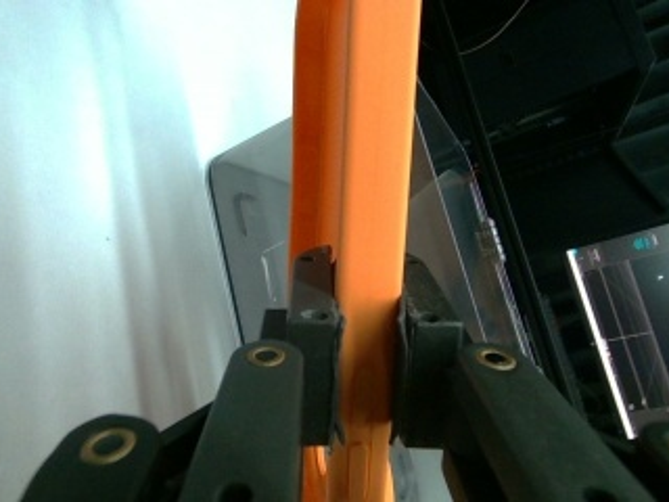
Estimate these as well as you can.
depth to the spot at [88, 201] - 145 millimetres.
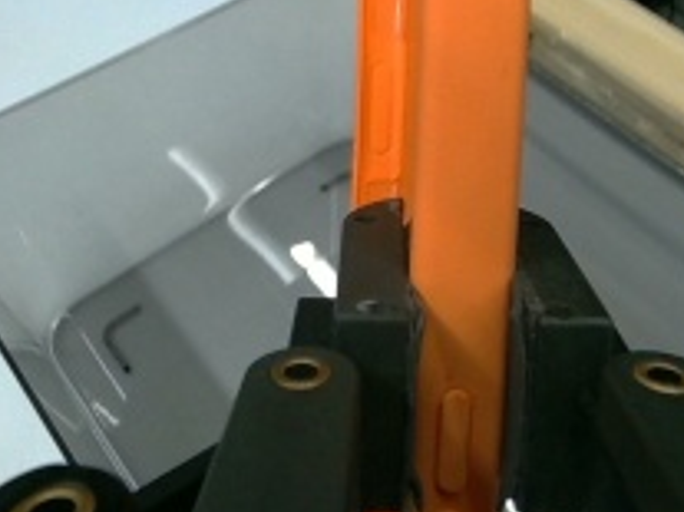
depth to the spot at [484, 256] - 78 millimetres.
